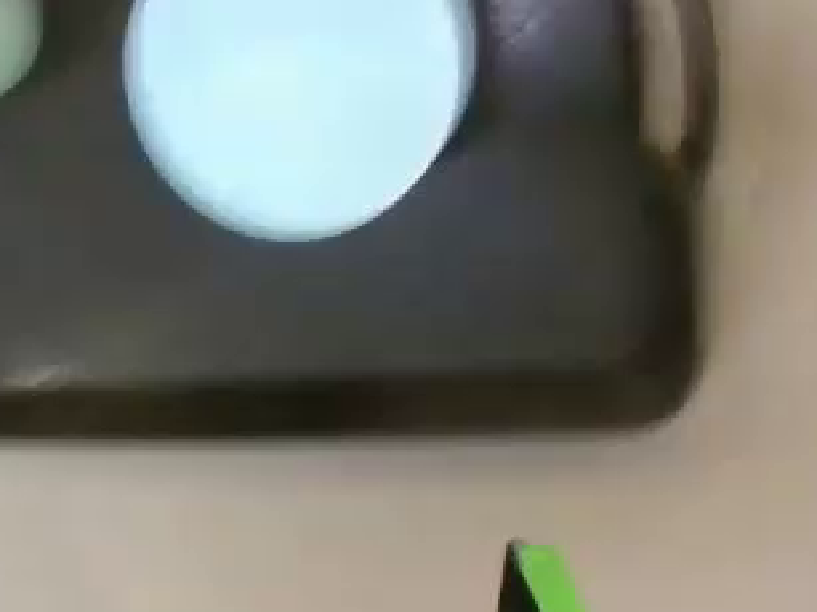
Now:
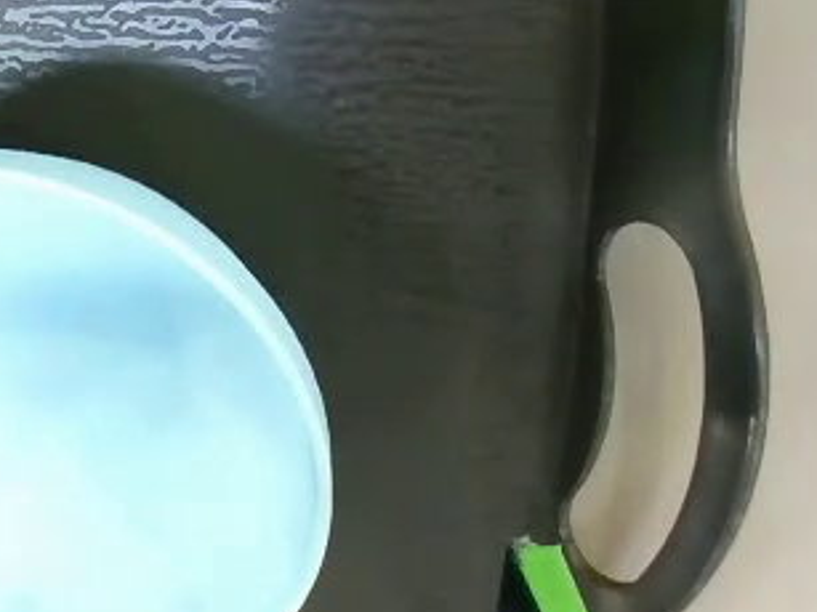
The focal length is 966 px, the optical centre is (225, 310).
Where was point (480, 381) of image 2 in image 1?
[561, 37]
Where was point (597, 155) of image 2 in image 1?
out of view
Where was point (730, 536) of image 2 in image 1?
[709, 77]
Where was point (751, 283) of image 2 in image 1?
out of view
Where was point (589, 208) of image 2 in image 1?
out of view
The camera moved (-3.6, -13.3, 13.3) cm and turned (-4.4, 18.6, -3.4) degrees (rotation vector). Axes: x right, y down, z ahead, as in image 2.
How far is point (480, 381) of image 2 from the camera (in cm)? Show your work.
Same point in image 1: (561, 37)
Lens distortion: too large to triangulate
Depth ≈ 20.0 cm
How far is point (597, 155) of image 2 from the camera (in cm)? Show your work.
Same point in image 1: out of view, so can't triangulate
Depth ≈ 17.5 cm
